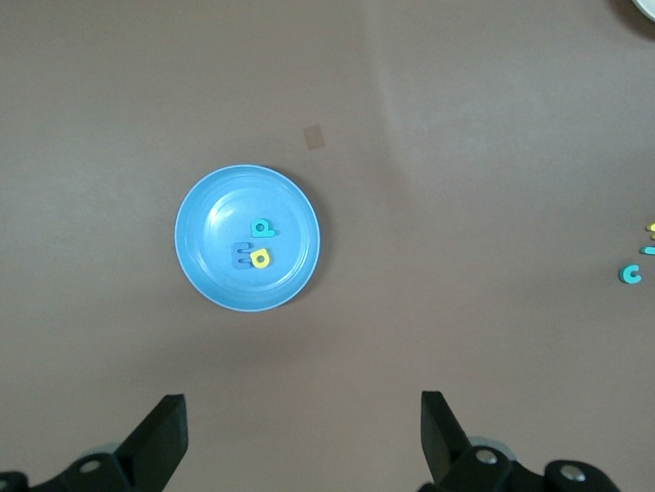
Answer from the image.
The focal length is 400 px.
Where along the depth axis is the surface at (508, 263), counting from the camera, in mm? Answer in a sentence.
From where the picture was taken, the surface at (508, 263) is about 539 mm away.
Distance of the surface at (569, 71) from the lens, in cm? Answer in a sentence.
The surface at (569, 71) has a depth from the camera of 50.1 cm.
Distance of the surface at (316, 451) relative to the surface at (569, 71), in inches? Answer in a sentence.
The vector from the surface at (569, 71) to the surface at (316, 451) has a length of 24.8 in.
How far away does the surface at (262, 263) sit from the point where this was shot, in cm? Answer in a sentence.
Measured from the camera, the surface at (262, 263) is 54.8 cm away.
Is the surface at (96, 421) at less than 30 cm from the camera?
nope
